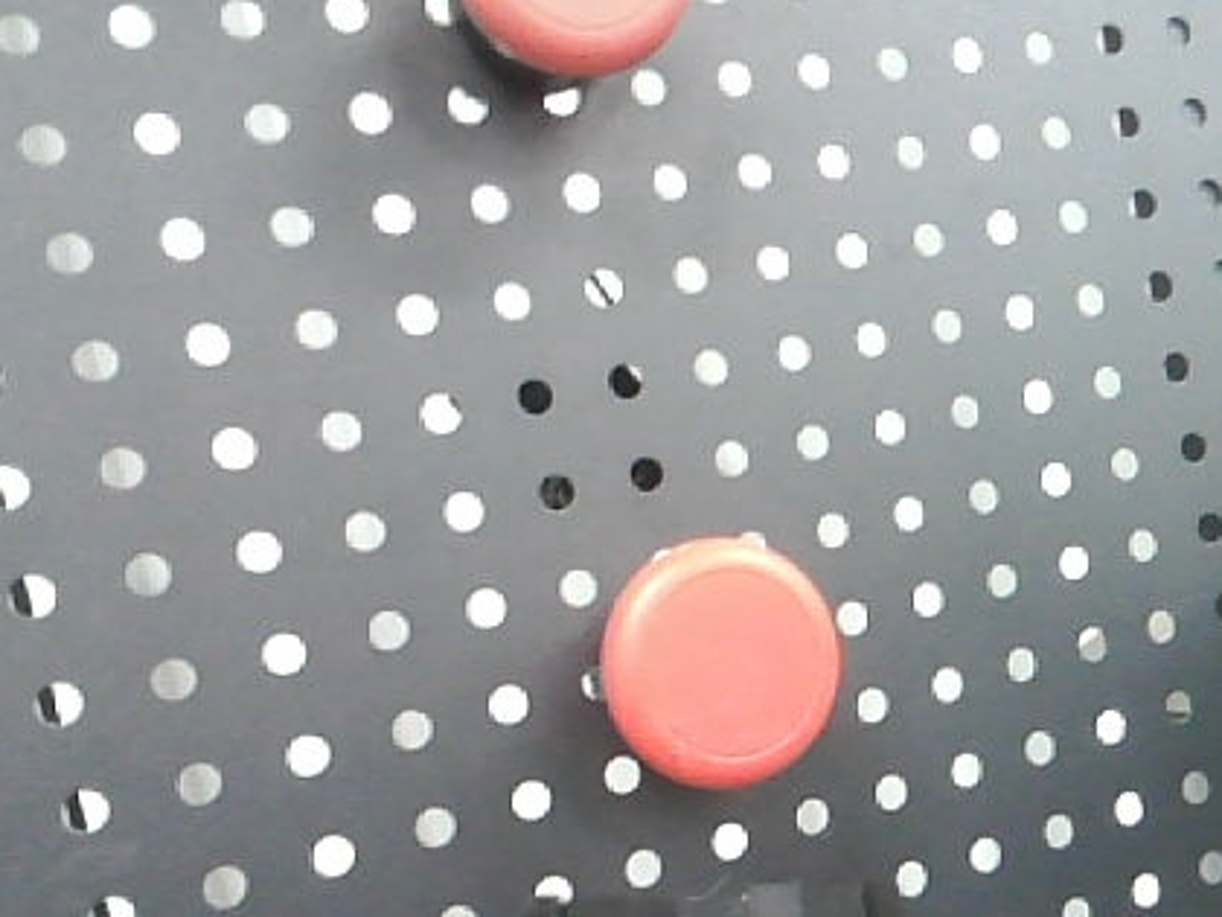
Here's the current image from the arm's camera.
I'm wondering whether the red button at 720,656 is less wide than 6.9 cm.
yes
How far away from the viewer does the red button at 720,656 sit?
22 cm from the camera.
